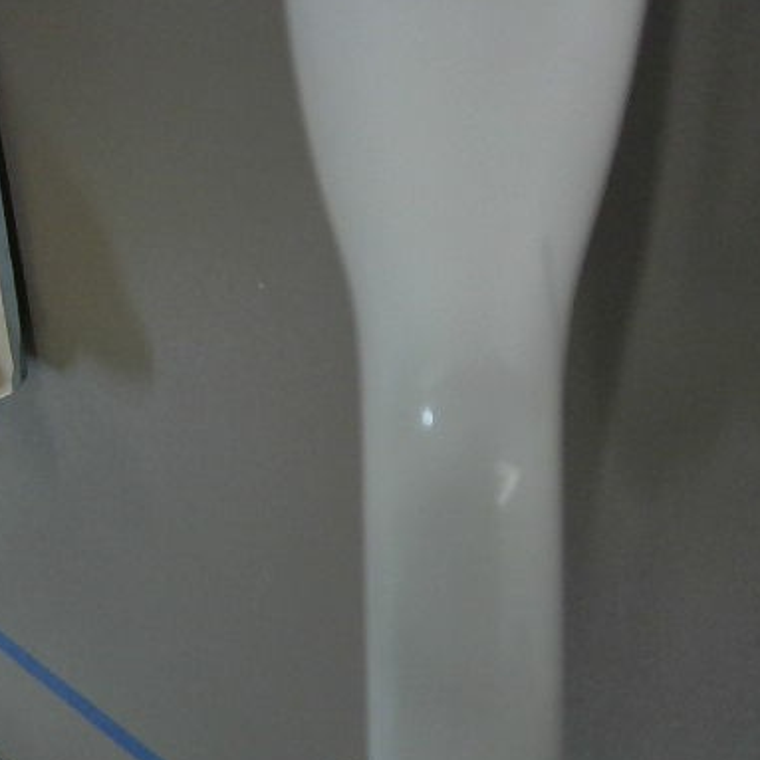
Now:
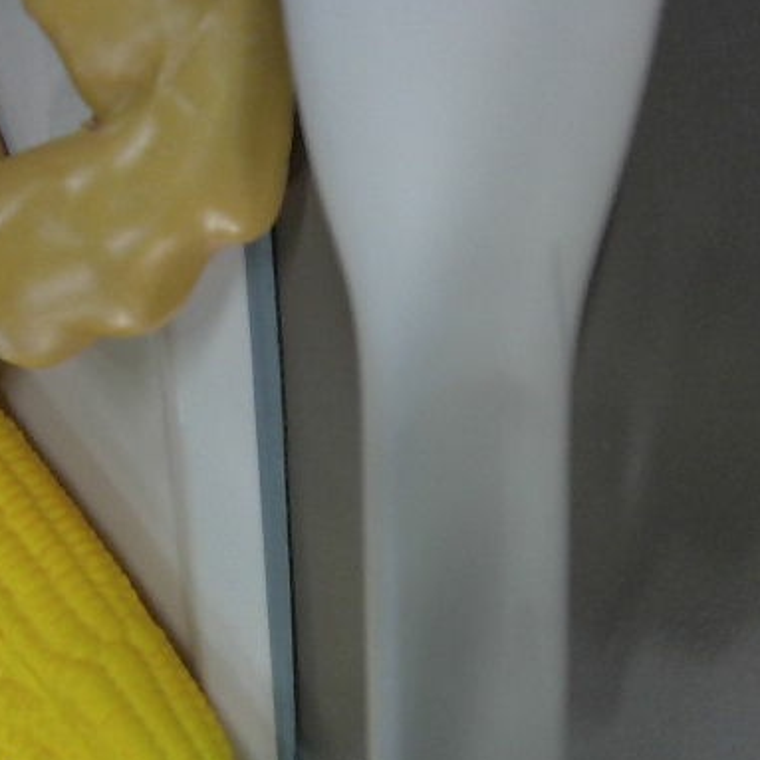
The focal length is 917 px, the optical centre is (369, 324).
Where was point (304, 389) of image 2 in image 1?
out of view
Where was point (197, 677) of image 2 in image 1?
out of view
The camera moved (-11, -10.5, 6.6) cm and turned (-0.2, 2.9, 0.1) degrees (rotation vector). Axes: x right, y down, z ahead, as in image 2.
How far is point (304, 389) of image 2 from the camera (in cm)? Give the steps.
Same point in image 1: out of view, so can't triangulate
Depth ≈ 19.4 cm
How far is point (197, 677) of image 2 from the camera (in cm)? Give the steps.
Same point in image 1: out of view, so can't triangulate
Depth ≈ 23.2 cm
